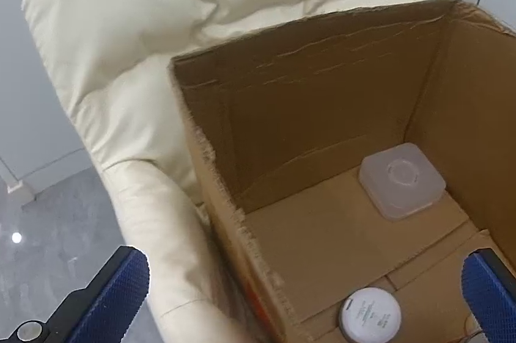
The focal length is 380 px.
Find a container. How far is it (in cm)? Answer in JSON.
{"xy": [401, 179], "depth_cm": 40.5}
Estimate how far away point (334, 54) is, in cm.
30.4
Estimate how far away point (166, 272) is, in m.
0.243
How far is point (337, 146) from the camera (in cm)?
40.6
